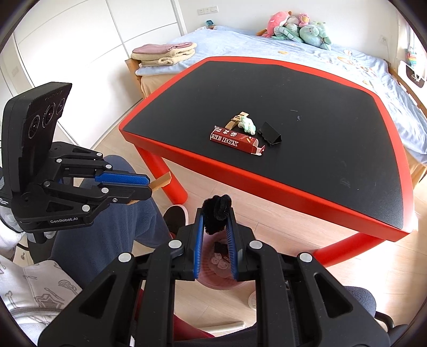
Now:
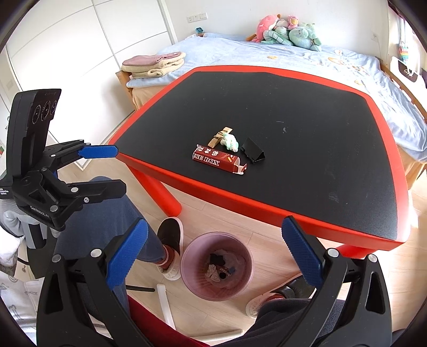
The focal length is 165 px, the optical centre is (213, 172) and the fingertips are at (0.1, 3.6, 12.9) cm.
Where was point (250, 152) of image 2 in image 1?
[268, 135]
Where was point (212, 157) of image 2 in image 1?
[231, 137]
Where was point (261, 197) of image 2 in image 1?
[278, 177]
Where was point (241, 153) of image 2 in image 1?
[258, 136]
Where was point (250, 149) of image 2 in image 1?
[268, 133]
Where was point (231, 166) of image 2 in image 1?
[250, 147]
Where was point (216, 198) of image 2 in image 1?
[234, 178]
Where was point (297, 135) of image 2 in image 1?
[310, 125]
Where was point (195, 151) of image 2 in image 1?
[213, 131]
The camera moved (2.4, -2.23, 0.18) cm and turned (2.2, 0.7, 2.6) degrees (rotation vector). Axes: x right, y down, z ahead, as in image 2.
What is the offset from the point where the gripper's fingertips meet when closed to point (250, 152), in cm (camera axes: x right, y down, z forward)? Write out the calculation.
Match in image 1: (268, 135)
Lens distortion: too large to triangulate
Estimated depth ≈ 25.7 cm
Right of the camera ≈ 6.0 cm
Down from the camera ≈ -3.3 cm
From the fingertips = (right, down, depth) − fingertips = (6.0, -3.3, 25.7) − (0.1, 3.6, 12.9) = (5.9, -6.9, 12.8) cm
If I closed now, would that point be between the fingertips? no
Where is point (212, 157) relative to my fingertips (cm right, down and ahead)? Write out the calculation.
Match in image 1: (231, 137)
Lens distortion: small
Corrected for the turn = (231, 137) rotated by (-2.2, -0.7, -2.6) degrees = (227, 143)
Disparity in x = 227 − 212 = 15 px
Pixels from centre = 227 − 213 = 14 px
Depth = (focal length × move right − pixels from centre × move ahead) ÷ disparity = (165 × 2.4 − 14 × 0.18) ÷ 15 = (396 − 2.52) ÷ 15 = 393.48 ÷ 15 = 26.2 cm
Right of the camera = (x − centre x) × depth ÷ focal length = (212 − 213) × 26.2 ÷ 165 = -0.2 cm
Down from the camera = (y − centre y) × depth ÷ focal length = (157 − 172) × 26.2 ÷ 165 = -2.4 cm
From the fingertips = (right, down, depth) − fingertips = (-0.2, -2.4, 26.2) − (0.1, 3.6, 12.9) = (-0.3, -6.0, 13.3) cm
If I closed now, would that point be between the fingertips? no
